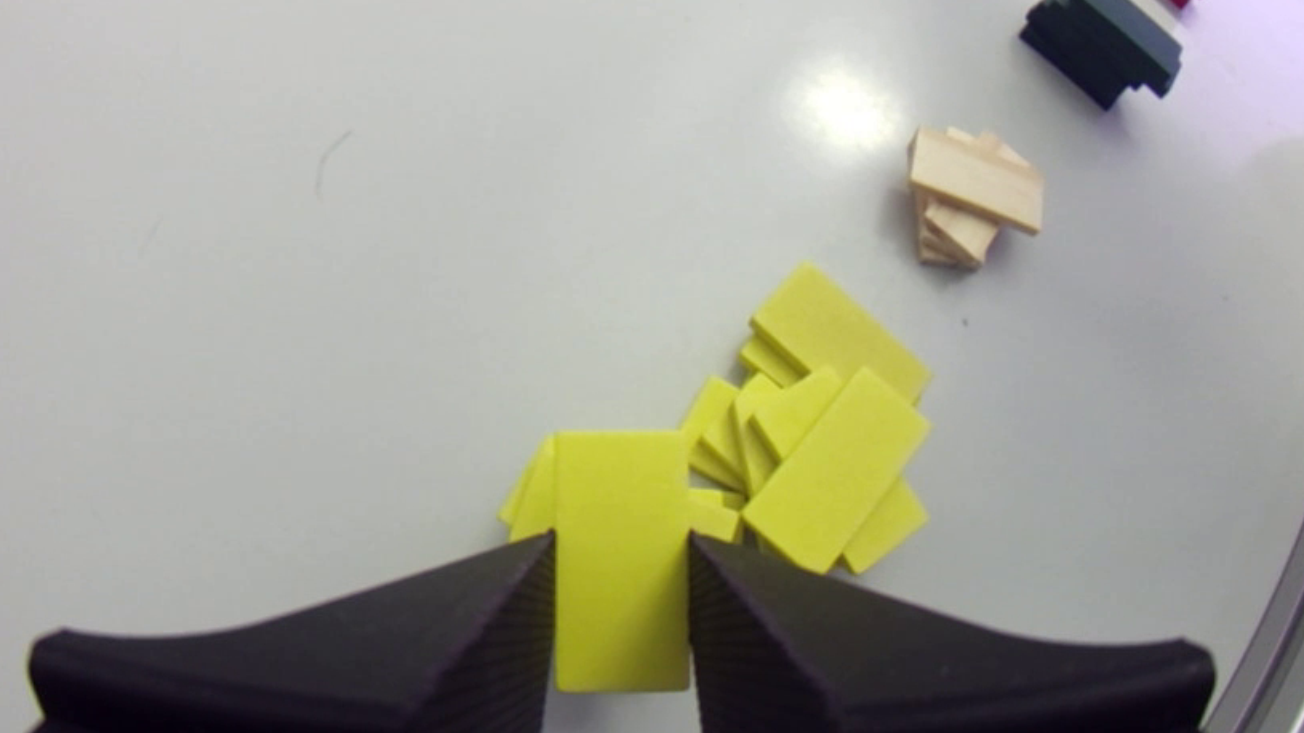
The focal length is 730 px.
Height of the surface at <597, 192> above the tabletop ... 0 mm.
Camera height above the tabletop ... 172 mm.
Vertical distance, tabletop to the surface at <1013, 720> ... 125 mm.
